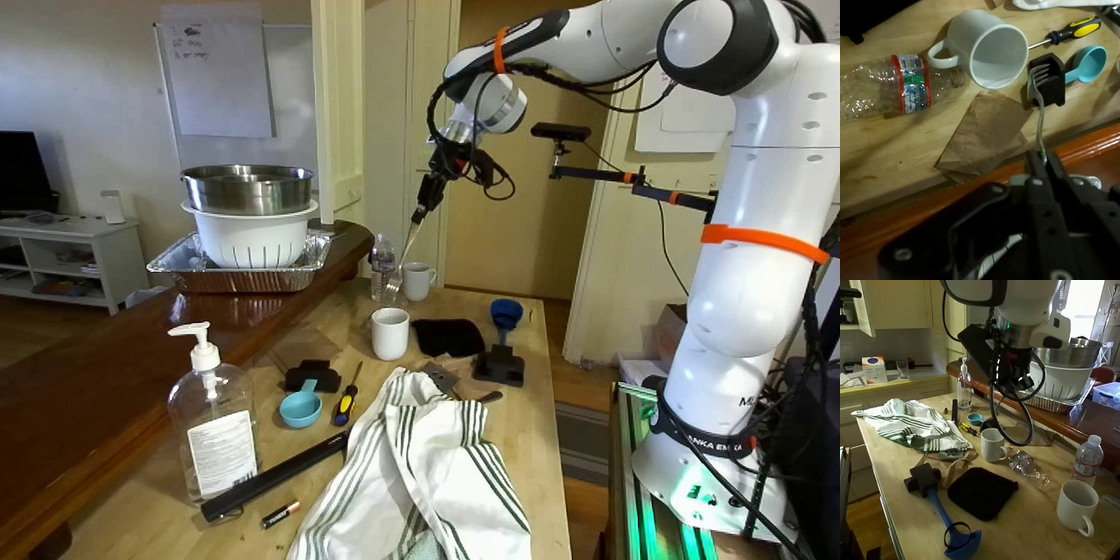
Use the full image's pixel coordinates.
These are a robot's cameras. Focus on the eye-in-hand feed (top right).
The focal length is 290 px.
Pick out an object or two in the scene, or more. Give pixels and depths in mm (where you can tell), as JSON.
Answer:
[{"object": "scoop", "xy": [1091, 64], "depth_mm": 549}, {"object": "fork", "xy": [1041, 123]}, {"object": "mug", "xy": [978, 43], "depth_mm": 310}, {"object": "screwdriver", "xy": [1082, 28], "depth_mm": 476}]

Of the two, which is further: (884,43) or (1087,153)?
(1087,153)

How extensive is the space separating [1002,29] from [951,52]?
0.229 ft

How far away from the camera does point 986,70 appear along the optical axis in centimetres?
38.8

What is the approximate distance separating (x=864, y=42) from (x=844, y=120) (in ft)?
0.33

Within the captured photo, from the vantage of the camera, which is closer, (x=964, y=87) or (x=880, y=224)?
(x=880, y=224)

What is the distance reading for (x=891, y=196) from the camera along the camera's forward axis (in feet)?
1.75

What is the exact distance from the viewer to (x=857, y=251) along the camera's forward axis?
0.35m

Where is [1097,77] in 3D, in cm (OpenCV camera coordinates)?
(25.3, -13.4, 60.9)

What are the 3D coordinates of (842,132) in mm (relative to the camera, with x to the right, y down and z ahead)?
(-197, -11, 414)

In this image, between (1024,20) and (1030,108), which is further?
(1030,108)

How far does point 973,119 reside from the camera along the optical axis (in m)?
0.51

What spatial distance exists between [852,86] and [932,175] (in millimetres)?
255

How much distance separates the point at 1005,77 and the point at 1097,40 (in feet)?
0.92

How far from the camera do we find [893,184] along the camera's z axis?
1.702ft

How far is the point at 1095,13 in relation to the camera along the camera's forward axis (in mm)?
499

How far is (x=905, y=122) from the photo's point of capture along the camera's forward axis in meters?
0.45

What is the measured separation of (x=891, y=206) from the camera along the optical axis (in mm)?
550
